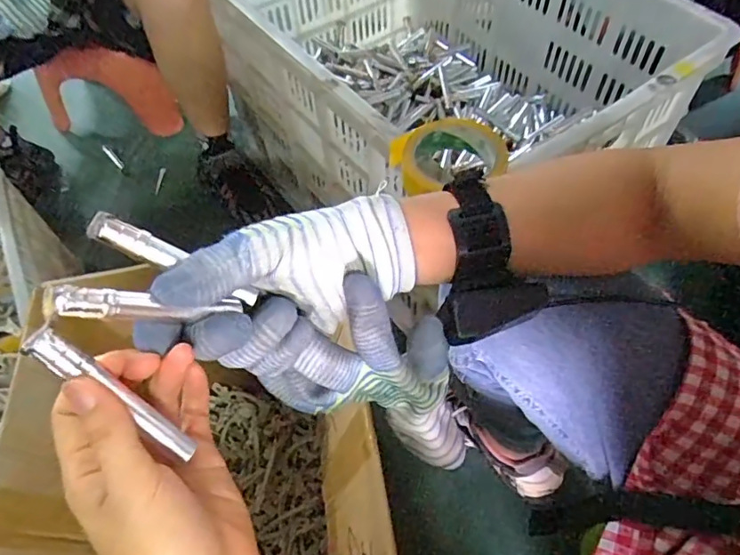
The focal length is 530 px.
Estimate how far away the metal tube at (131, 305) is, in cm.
25.8
